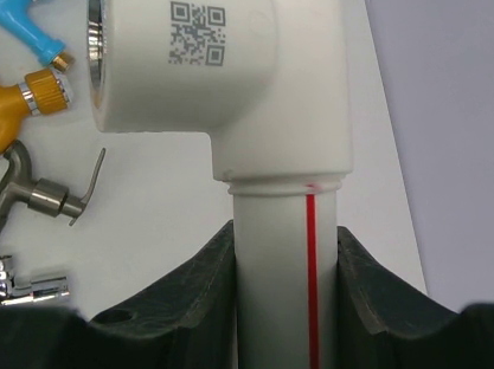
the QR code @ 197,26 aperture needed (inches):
0.4
